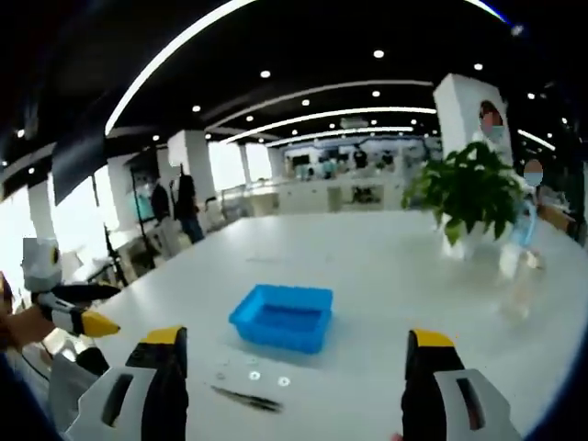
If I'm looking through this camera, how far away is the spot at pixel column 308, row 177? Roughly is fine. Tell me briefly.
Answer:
The camera is separated from the spot at pixel column 308, row 177 by 5.0 m.
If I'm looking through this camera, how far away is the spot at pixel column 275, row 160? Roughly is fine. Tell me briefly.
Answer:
The camera is separated from the spot at pixel column 275, row 160 by 4.9 m.
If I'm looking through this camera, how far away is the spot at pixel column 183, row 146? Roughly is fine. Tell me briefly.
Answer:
The camera is separated from the spot at pixel column 183, row 146 by 2.9 m.
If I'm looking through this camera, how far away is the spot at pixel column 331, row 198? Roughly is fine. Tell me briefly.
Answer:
The camera is separated from the spot at pixel column 331, row 198 by 2.7 m.
